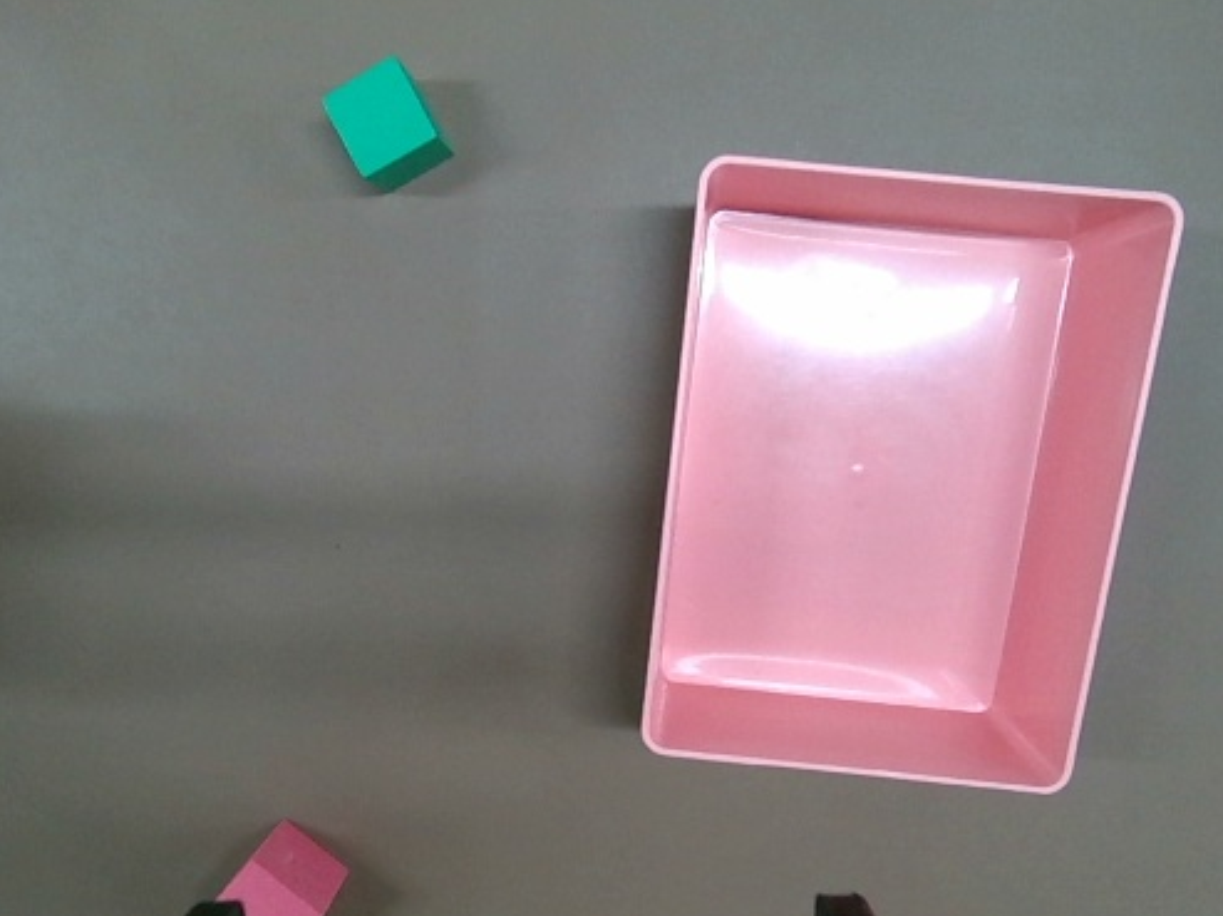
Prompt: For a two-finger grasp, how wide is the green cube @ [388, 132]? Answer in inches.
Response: 2.0

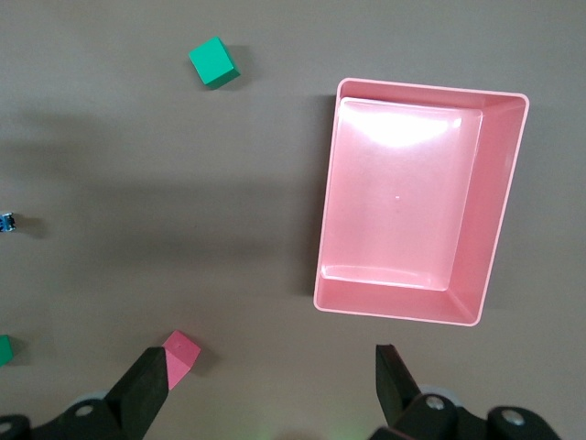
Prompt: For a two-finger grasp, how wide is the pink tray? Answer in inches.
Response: 10.0

